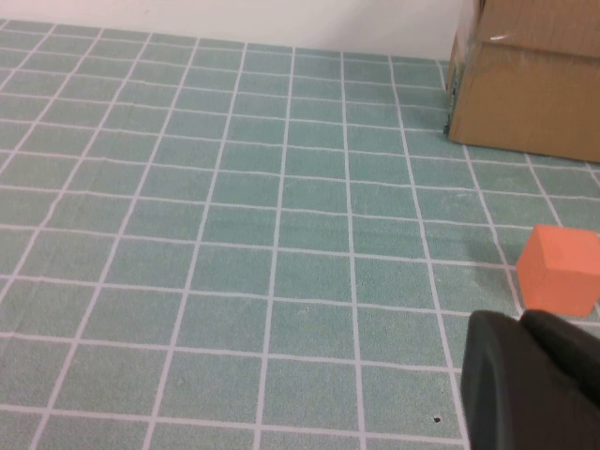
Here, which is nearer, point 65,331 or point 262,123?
point 65,331

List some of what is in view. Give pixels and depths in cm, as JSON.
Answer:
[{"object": "orange cube", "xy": [560, 270], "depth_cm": 31.4}]

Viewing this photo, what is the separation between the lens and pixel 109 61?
54.1 cm

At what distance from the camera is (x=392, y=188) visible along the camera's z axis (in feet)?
1.381

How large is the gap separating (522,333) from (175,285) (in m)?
0.260

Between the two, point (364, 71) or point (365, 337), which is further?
point (364, 71)

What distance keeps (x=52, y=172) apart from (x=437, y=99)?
0.339 metres

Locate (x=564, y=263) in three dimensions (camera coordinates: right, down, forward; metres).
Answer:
(0.148, 0.014, 0.316)

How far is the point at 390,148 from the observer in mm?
464

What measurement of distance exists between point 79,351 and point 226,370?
0.077m

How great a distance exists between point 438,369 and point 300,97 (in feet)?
0.993

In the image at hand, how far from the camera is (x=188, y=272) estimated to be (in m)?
0.342

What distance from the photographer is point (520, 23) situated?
1.326 ft

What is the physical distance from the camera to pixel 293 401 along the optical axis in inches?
11.06

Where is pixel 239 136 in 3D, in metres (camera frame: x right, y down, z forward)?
(-0.046, -0.082, 0.460)

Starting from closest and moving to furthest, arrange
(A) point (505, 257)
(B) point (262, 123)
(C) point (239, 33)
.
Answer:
(A) point (505, 257) → (B) point (262, 123) → (C) point (239, 33)

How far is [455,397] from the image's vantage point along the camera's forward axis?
288 mm

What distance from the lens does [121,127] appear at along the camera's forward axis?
45.8cm
